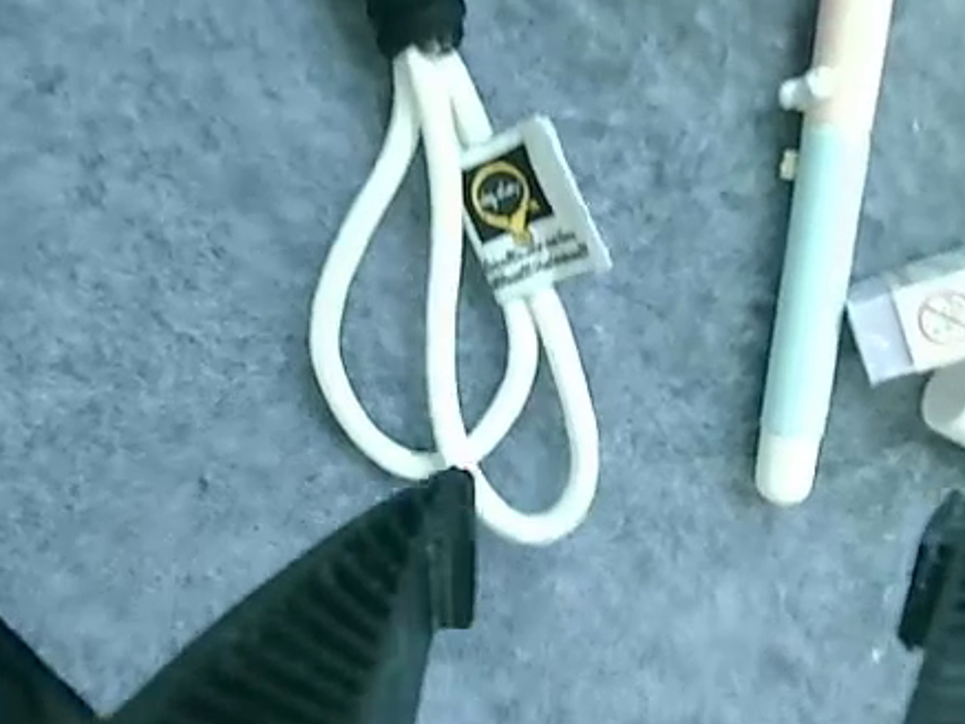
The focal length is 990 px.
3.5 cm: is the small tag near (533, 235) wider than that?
No.
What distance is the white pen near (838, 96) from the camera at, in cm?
17.4 cm.
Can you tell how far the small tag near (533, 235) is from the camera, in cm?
17.9 cm.
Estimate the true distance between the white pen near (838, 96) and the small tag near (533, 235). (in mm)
59 mm.
